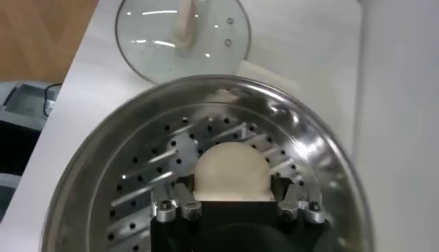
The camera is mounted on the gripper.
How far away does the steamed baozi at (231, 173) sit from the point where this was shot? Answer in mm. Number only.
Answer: 232
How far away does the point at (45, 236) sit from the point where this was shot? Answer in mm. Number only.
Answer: 182
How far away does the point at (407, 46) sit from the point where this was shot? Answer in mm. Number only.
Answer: 424
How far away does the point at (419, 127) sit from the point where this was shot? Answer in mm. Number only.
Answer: 362
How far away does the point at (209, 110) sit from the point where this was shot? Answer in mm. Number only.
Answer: 282
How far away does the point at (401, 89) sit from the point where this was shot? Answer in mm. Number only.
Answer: 411
